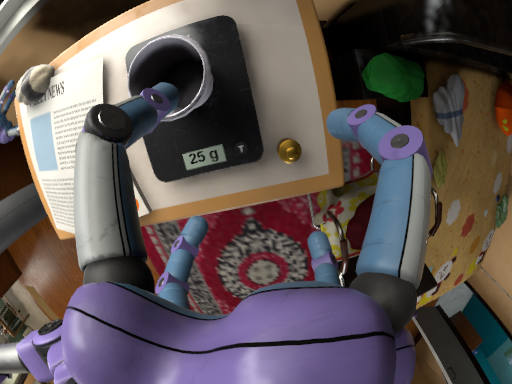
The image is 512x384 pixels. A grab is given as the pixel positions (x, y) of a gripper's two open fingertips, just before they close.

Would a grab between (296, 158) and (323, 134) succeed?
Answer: No

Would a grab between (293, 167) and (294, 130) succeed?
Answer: Yes

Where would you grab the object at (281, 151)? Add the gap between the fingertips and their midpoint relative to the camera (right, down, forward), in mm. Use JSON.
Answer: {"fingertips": [[274, 162], [301, 136]], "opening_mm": 55, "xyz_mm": [46, -61, 302]}

